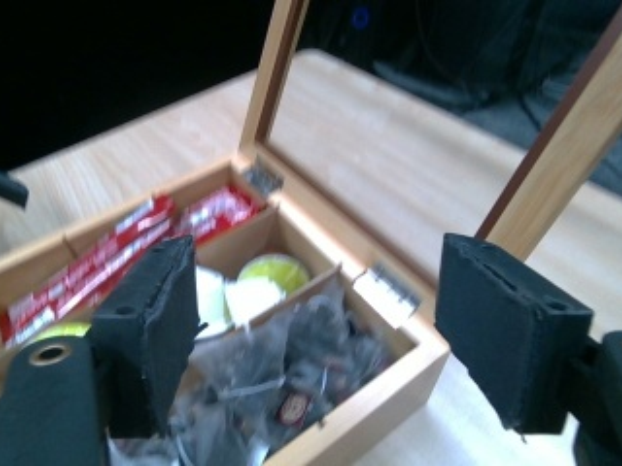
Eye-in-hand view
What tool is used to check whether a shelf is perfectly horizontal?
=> A spirit level
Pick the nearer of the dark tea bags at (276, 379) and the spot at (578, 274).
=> dark tea bags at (276, 379)
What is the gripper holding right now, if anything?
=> The gripper isn't holding anything; its jaws are open and apart.
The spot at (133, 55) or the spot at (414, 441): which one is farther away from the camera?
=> spot at (133, 55)
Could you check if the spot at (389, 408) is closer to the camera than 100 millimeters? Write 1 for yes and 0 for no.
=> 0
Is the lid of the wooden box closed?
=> No, the lid is standing open.
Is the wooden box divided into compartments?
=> Yes, it is.
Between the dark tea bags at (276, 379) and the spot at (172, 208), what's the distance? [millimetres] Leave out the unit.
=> 147
